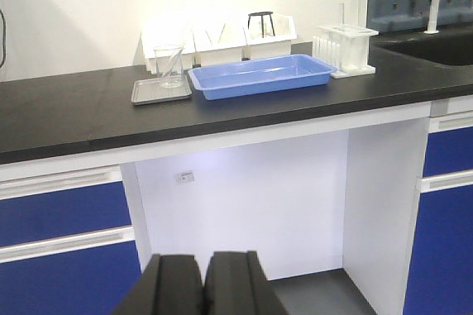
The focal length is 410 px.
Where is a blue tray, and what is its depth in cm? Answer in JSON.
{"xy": [316, 74], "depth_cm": 90.9}
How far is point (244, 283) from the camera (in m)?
0.097
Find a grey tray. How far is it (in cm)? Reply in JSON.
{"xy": [149, 91], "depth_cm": 105.7}
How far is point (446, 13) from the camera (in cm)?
141.1
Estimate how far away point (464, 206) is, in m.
0.972
